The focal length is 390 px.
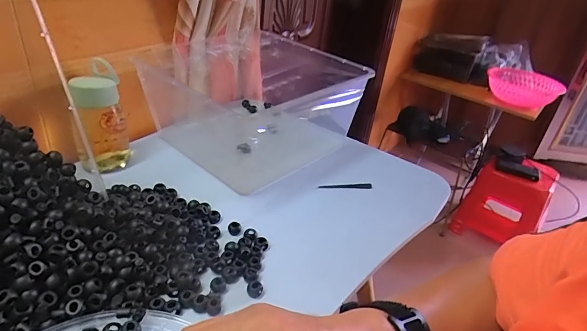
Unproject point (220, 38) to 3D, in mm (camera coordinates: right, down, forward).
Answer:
(-146, -256, 776)

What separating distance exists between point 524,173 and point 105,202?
1.481m

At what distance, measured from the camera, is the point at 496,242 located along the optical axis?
1558 millimetres

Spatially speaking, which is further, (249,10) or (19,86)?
(249,10)

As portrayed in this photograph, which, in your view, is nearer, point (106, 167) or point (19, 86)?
point (19, 86)

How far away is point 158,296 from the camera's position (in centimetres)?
40.5

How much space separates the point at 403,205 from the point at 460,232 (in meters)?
1.120

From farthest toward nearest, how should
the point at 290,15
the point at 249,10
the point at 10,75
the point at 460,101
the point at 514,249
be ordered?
1. the point at 460,101
2. the point at 290,15
3. the point at 249,10
4. the point at 10,75
5. the point at 514,249

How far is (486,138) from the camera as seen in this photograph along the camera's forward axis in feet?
5.902

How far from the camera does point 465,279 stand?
0.351 metres

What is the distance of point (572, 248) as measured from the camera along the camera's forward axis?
270 mm

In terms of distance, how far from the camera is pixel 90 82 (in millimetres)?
562

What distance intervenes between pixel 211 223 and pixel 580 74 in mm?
2082

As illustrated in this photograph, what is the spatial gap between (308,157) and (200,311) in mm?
368

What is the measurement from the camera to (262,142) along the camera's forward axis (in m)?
0.694

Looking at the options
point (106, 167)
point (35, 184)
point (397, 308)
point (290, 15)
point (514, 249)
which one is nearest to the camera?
point (397, 308)

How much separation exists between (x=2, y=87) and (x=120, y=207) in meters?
0.261

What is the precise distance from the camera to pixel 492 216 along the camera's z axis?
1542 millimetres

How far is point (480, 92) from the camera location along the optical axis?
1689 mm

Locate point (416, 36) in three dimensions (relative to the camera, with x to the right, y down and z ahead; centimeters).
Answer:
(56.5, -59.1, 177.2)

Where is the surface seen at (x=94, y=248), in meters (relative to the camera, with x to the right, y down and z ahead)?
(-0.217, 0.090, 0.422)

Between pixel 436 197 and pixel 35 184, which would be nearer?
pixel 35 184

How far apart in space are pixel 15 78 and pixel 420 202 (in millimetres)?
617
